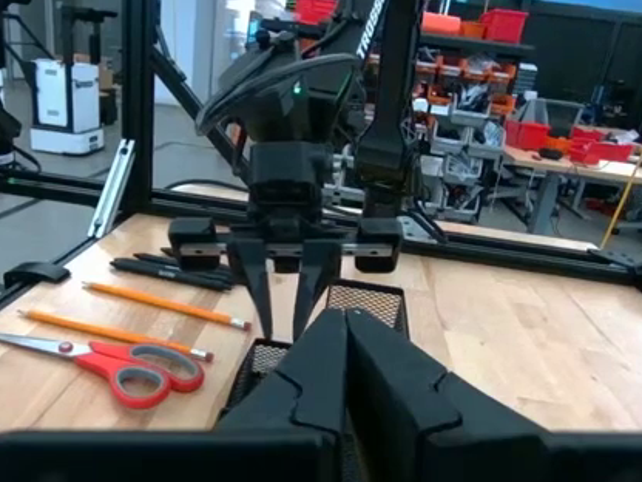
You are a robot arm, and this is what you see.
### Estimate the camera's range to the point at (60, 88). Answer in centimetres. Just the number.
365.2

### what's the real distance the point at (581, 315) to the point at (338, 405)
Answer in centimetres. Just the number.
62.8

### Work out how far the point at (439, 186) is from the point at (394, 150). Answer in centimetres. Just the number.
174.7

